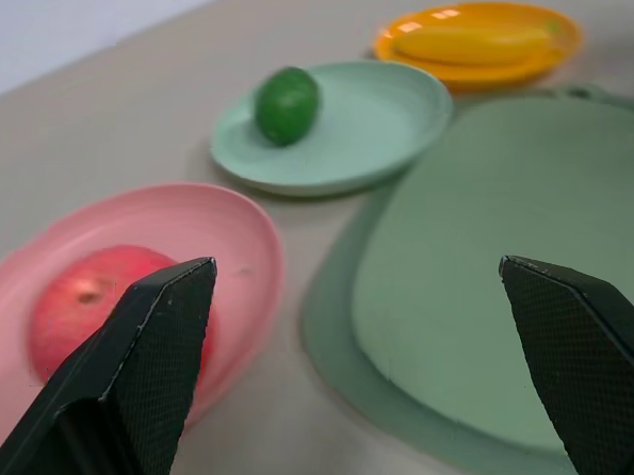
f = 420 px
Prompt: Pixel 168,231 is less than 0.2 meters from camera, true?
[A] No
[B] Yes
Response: A

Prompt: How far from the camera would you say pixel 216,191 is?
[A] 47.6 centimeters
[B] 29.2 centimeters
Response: B

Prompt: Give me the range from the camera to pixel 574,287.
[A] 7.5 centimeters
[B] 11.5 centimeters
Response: A

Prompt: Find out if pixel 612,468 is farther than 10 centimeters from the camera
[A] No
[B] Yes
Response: A

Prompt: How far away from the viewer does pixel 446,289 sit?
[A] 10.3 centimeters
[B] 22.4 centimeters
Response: B

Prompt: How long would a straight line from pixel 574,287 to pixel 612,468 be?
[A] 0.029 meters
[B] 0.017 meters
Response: A

